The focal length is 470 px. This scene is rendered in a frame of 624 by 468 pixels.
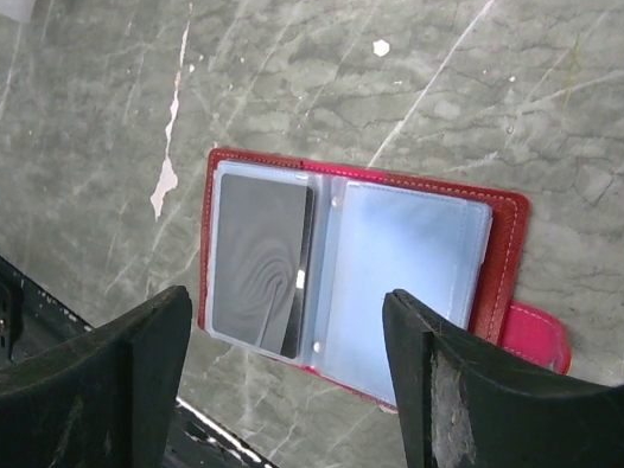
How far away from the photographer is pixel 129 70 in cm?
28.2

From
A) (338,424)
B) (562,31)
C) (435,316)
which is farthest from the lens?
(338,424)

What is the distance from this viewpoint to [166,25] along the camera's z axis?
0.857ft

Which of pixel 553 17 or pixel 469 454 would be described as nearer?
pixel 469 454

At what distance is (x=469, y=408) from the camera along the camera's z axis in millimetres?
74

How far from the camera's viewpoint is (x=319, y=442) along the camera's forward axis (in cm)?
24.0

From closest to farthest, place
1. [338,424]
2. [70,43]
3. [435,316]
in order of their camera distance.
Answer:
[435,316]
[338,424]
[70,43]

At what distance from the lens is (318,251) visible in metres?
0.215

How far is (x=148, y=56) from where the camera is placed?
0.892 ft

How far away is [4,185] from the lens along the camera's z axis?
380mm

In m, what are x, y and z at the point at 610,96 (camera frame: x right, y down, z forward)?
(0.101, -0.047, 0.159)

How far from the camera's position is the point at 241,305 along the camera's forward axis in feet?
0.788

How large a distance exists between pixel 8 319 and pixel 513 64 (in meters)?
0.413

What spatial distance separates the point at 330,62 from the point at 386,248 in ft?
0.289

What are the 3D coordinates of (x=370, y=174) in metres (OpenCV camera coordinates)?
(0.026, -0.026, 0.206)

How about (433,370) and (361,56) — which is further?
(361,56)

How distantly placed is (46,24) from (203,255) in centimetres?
20.9

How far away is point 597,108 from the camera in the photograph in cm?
16.1

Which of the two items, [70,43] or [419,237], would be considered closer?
[419,237]

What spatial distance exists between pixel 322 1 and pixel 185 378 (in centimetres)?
22.7

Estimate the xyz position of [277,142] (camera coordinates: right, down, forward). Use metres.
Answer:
(-0.017, -0.045, 0.232)

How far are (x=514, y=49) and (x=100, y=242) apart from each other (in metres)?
0.275

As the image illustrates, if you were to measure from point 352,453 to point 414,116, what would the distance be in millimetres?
163
